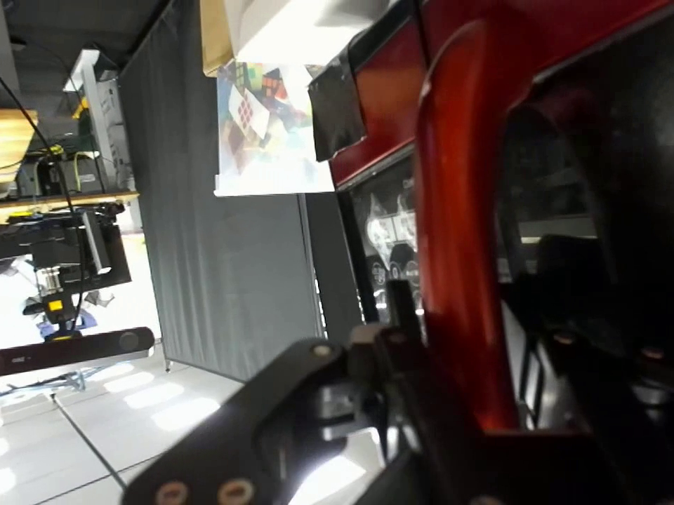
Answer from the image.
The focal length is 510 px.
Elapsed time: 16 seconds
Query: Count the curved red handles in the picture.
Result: There is one curved red handle.
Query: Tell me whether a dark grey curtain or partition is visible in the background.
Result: Yes, it is.
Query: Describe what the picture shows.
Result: A black gripper is close to a glossy red handle on a dark-fronted red appliance, with a grey partition, a pale tiled floor and some equipment in the background.
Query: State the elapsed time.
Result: 16 seconds
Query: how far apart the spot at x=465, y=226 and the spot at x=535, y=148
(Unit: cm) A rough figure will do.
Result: 5 cm.
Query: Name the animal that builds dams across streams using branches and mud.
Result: The beaver builds dams from branches and mud.
